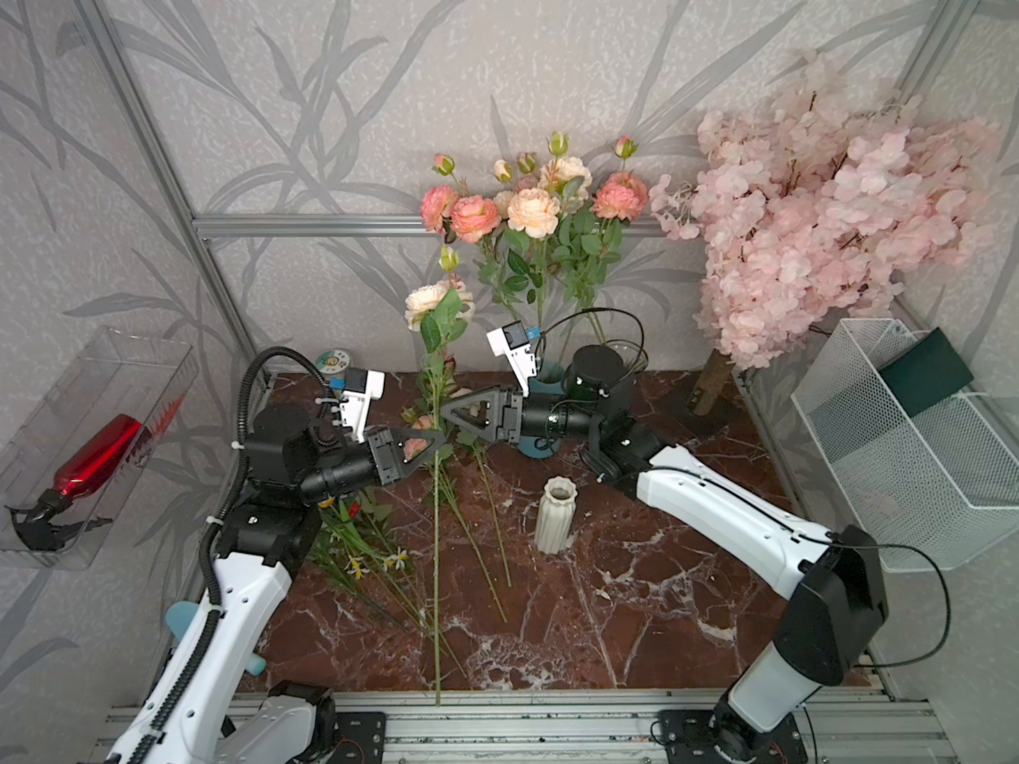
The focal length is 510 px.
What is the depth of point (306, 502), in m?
0.55
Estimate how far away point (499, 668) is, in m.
0.82
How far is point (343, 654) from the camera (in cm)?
83.5
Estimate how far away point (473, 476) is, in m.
1.05
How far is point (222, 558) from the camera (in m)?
0.49
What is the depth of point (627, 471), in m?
0.57
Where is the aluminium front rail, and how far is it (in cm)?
(521, 739), 76.5 cm
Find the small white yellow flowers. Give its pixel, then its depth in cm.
(352, 568), 85.3 cm
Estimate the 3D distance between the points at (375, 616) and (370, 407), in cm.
43.2
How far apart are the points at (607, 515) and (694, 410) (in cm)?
34.0
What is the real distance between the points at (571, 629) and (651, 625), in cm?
13.6
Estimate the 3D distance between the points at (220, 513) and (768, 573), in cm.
55.0
